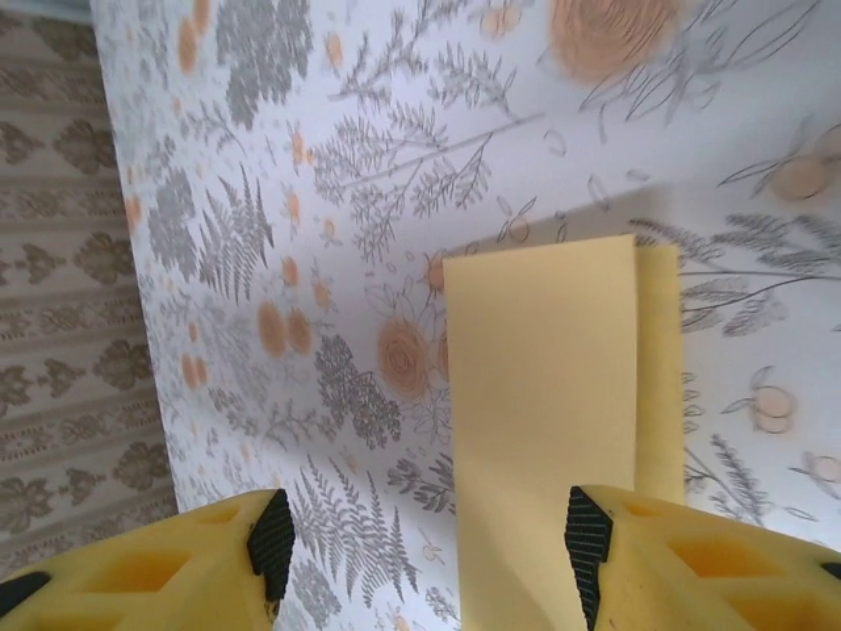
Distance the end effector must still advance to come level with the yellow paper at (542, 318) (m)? 0.095 metres.
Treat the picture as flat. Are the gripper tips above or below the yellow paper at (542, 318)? Below.
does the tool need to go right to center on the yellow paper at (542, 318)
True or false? True.
